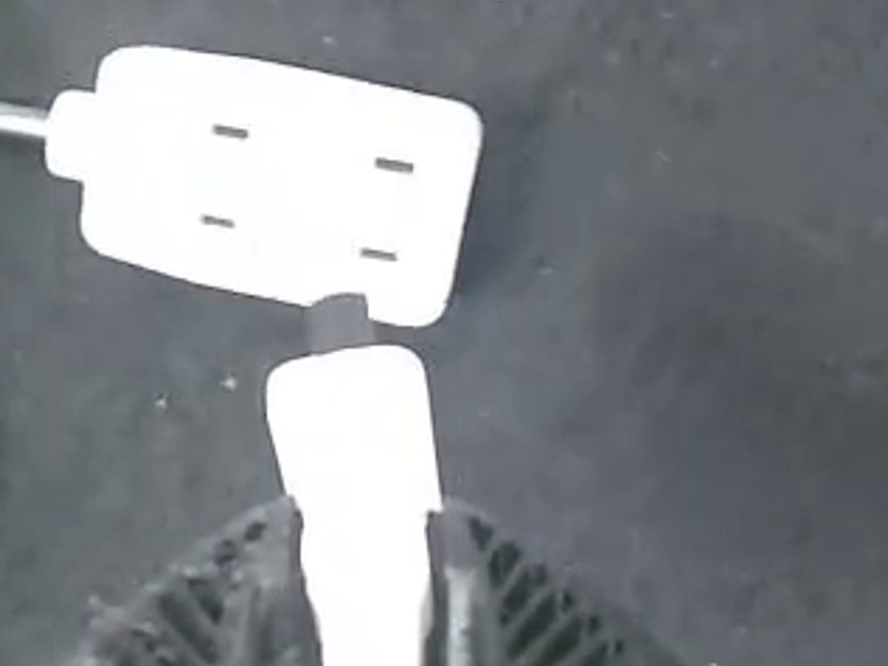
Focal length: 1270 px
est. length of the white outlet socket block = 5.8 centimeters
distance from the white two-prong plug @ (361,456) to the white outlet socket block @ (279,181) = 5.4 centimeters
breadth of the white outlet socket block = 3.1 centimeters
